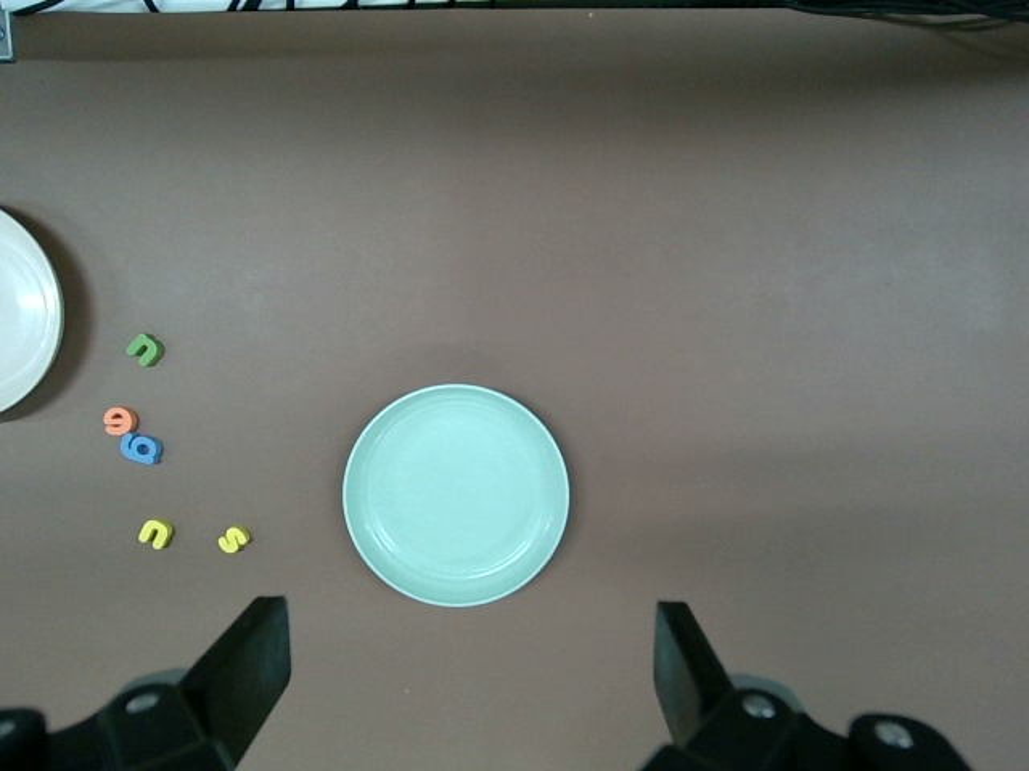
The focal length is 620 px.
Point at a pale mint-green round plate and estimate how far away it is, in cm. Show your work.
Position in the image: (455, 481)
Edge pixels: (377, 416), (535, 574)
Apparent size = sqrt((535 - 377)**2 + (574 - 416)**2) = 223 px
True size ~ 19.9 cm
Distance from the camera = focal length * true size / apparent size = 620 * 19.9 / 223 = 55.3 cm
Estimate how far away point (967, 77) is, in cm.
55.0
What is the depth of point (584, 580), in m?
0.577
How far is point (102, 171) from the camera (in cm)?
55.3
